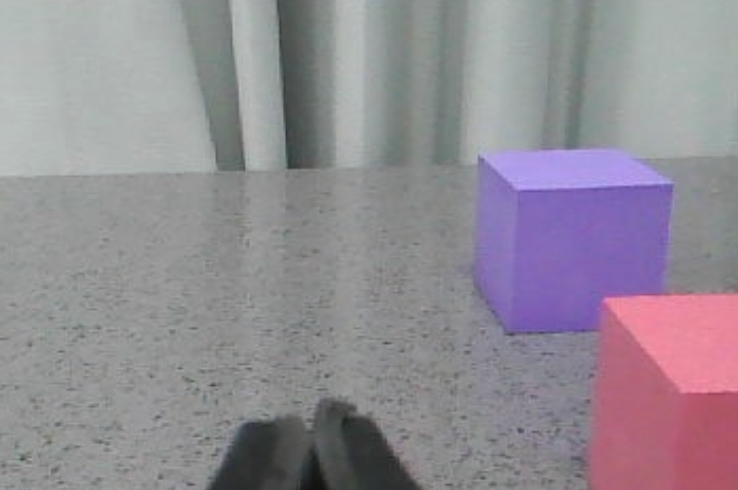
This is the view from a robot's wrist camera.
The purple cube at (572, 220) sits 40 centimeters from the camera.
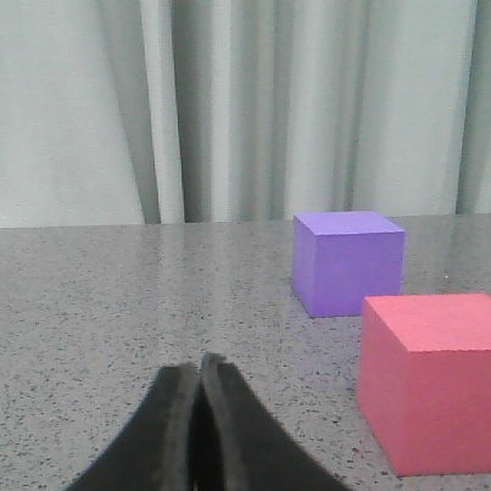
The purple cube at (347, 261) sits 40 centimeters from the camera.
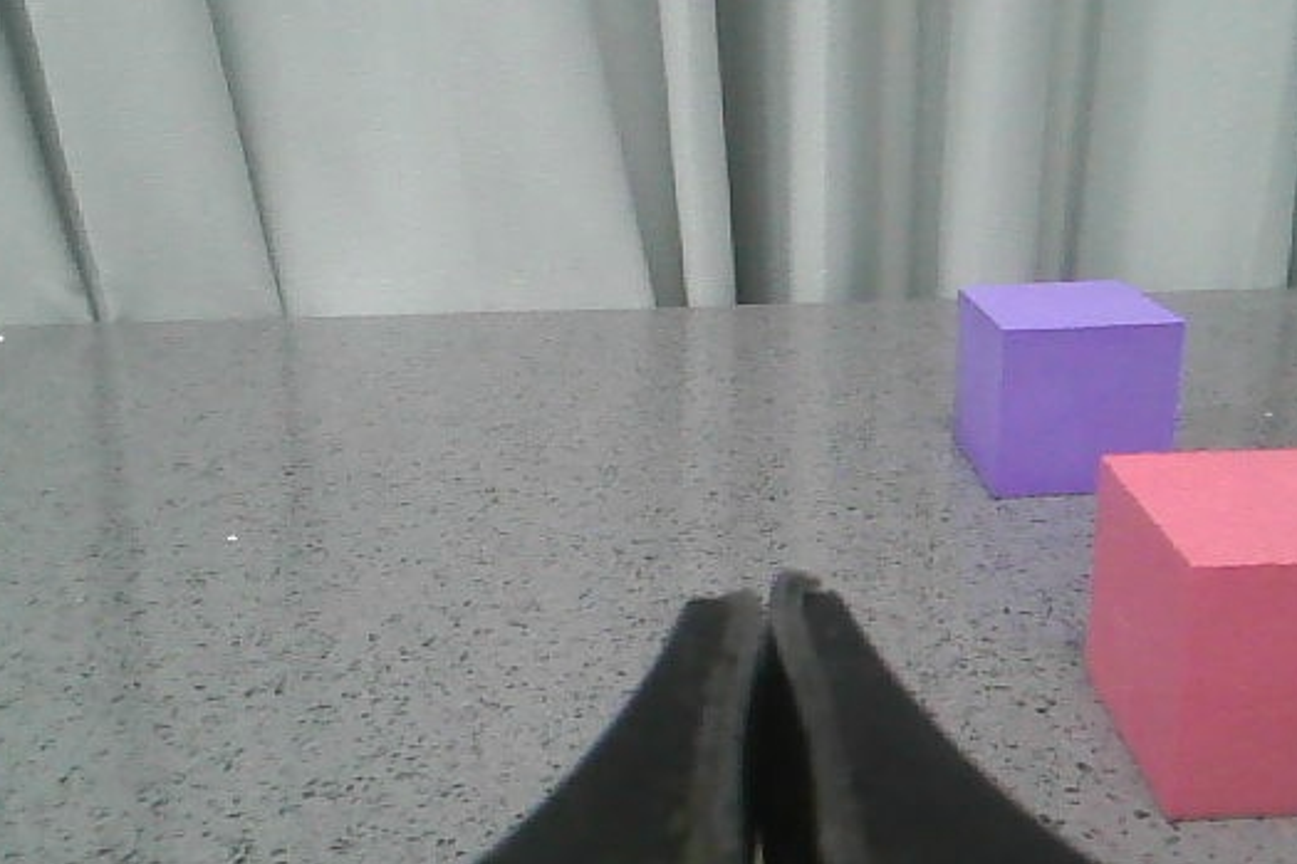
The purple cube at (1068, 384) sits 40 centimeters from the camera.
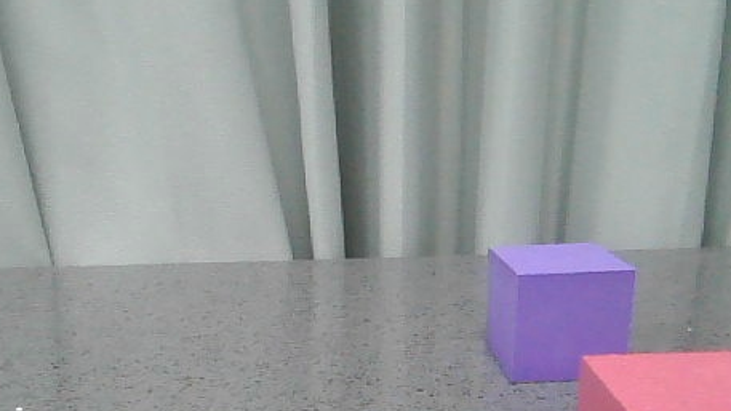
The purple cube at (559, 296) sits 40 centimeters from the camera.
